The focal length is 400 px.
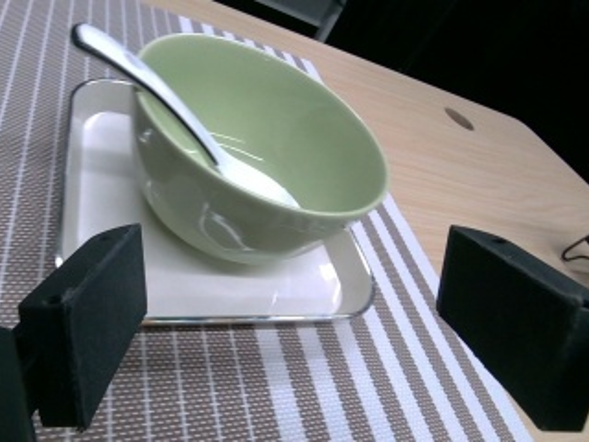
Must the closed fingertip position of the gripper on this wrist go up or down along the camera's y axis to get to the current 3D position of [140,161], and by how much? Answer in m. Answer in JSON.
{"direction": "up", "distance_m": 0.031}

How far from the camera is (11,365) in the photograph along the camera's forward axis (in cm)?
5.1

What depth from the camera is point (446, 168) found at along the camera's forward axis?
1.394 feet

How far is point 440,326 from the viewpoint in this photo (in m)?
0.249

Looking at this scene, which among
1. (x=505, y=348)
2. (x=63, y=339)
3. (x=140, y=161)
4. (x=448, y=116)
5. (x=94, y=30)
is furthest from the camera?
(x=448, y=116)

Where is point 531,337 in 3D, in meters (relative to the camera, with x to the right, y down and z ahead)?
(0.043, 0.022, 0.078)

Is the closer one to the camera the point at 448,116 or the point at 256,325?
the point at 256,325

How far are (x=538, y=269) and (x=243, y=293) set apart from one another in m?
0.132

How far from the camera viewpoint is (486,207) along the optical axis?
16.07 inches

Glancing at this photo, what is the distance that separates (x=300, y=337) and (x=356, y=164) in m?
0.092

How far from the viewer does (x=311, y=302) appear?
0.675 feet

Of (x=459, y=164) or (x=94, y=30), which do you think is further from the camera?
(x=459, y=164)

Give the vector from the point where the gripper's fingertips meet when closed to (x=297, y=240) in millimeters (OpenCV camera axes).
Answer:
(2, 0, 46)

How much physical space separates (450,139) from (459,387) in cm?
34.5

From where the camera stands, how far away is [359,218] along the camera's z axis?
0.164 m

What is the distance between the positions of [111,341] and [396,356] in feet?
0.566

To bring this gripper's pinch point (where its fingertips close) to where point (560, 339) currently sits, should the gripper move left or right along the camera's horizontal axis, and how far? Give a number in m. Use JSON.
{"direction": "right", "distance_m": 0.046}

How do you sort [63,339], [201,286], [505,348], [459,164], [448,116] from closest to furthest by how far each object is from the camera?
[63,339] < [505,348] < [201,286] < [459,164] < [448,116]

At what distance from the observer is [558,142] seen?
149.8cm

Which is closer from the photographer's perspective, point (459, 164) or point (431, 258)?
point (431, 258)

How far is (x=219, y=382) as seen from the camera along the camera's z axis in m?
0.157

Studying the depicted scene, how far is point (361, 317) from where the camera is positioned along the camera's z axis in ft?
0.726

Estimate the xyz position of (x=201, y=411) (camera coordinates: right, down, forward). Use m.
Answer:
(-0.035, 0.071, 0.146)

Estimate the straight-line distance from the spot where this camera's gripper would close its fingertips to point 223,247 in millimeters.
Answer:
58

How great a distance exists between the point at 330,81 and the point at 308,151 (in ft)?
0.762

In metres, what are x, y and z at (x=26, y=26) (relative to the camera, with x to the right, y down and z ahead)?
(-0.175, -0.127, 0.245)

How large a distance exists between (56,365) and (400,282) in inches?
8.83
